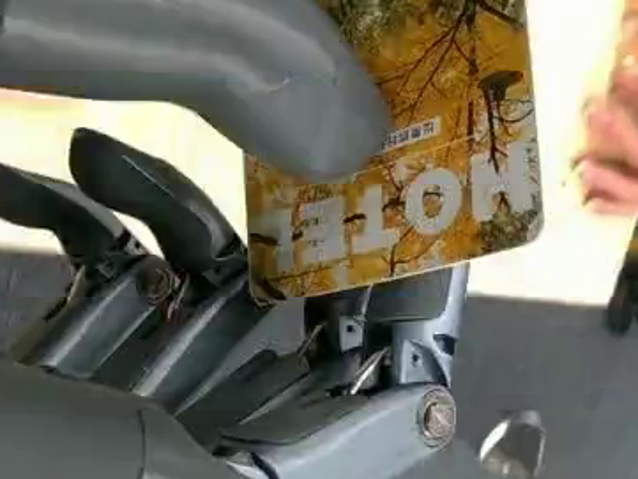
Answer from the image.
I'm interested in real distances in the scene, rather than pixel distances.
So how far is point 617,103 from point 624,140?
About 2.6 centimetres.
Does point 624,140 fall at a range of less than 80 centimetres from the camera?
Yes.
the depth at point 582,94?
About 50.7 centimetres.
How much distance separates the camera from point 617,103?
About 51.8 centimetres.
